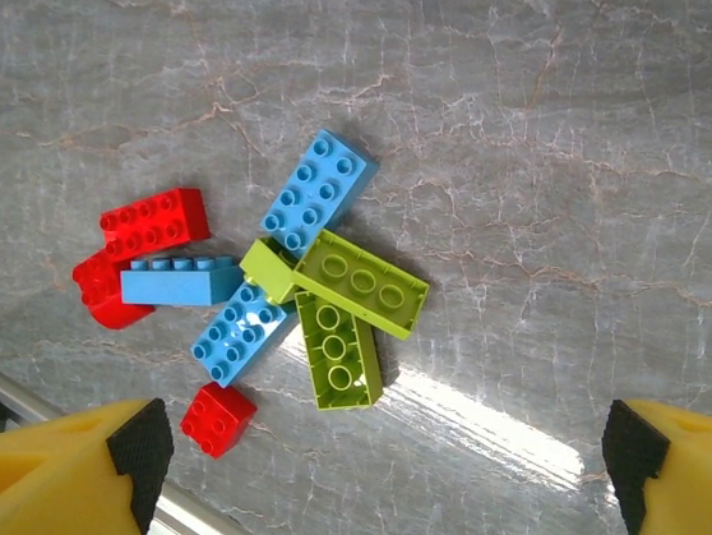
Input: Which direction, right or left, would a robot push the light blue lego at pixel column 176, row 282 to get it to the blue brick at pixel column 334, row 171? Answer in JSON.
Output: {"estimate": "right"}
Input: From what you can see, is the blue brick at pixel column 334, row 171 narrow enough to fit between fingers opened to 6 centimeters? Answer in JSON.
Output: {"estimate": true}
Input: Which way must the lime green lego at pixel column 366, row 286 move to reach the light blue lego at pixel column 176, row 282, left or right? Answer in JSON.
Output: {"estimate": "left"}
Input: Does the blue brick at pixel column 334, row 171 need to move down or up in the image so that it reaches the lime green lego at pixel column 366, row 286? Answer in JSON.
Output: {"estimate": "down"}
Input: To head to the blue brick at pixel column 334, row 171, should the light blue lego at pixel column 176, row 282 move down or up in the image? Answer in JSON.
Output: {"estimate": "up"}
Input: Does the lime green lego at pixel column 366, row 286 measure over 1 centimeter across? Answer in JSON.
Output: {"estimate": true}
